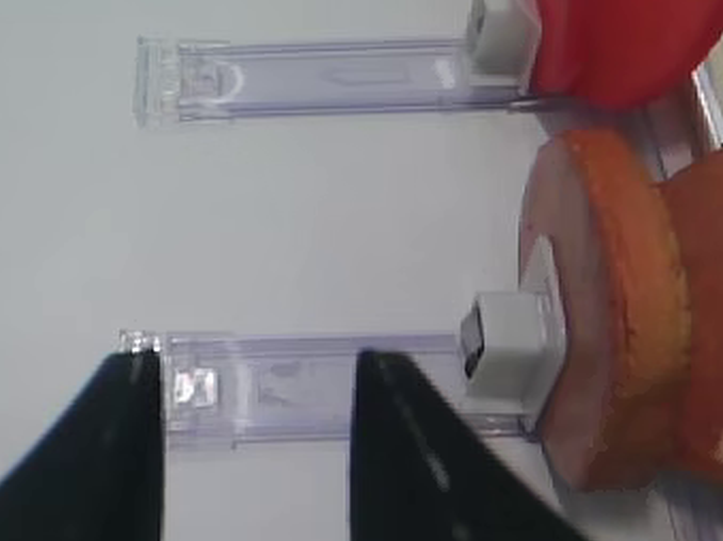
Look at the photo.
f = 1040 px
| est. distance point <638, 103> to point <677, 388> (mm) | 140 |
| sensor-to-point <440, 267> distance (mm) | 364 |
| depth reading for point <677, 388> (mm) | 257 |
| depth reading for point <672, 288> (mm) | 253 |
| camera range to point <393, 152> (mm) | 387 |
